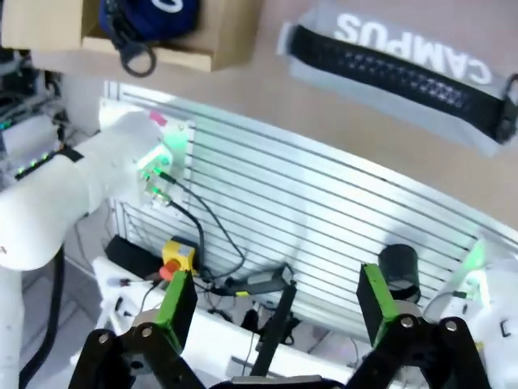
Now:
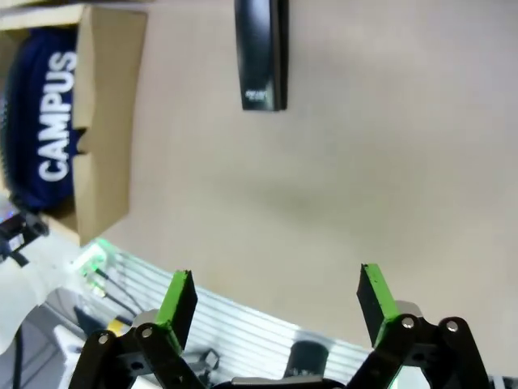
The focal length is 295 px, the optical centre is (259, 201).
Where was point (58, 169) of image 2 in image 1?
[173, 3]
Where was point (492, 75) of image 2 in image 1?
out of view
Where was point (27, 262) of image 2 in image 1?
[81, 156]
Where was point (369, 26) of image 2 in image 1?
out of view
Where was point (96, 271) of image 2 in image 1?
[161, 174]
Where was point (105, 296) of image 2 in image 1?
[170, 204]
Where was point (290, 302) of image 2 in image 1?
[432, 156]
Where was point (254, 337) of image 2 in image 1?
[340, 243]
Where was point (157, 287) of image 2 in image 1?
[232, 190]
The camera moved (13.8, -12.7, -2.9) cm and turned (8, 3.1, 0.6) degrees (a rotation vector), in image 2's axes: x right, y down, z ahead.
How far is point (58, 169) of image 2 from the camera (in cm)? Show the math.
Match in image 1: (173, 3)
Lens distortion: too large to triangulate
Depth by eye: about 29.5 cm
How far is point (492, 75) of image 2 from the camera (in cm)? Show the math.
Match in image 1: out of view, so can't triangulate
Depth by eye: about 17.6 cm
